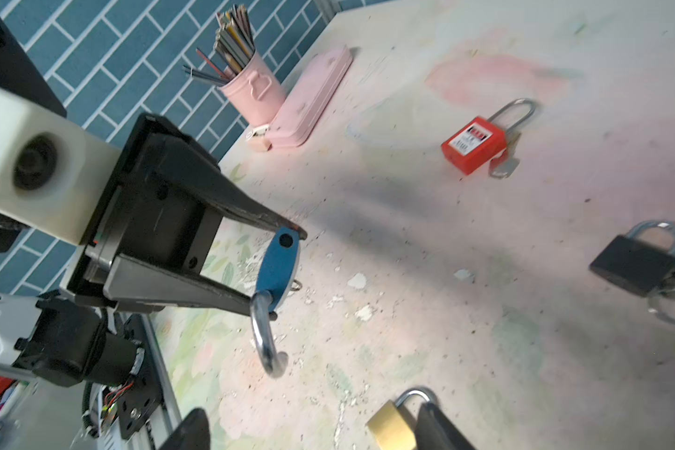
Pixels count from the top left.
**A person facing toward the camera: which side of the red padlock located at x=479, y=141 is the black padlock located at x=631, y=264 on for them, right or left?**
Left

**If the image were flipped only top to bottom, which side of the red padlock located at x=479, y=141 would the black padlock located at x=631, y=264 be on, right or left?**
Right

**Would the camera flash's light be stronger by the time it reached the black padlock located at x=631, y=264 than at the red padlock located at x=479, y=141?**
Yes

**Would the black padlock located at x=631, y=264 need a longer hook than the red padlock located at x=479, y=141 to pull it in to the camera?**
No

